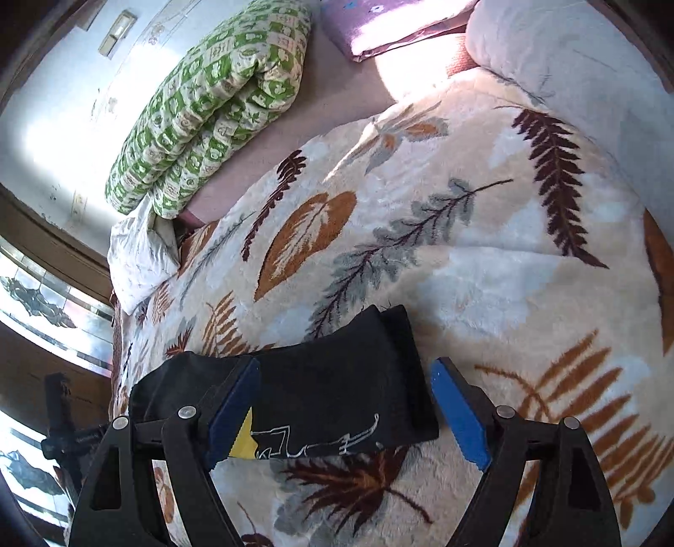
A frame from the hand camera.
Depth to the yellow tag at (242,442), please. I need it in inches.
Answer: 7.7
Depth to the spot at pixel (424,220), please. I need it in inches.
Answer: 8.2
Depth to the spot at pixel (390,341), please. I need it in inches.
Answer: 6.6
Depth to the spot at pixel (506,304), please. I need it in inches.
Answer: 5.6
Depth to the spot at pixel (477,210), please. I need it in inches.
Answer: 7.2
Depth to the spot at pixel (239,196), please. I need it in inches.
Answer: 19.7
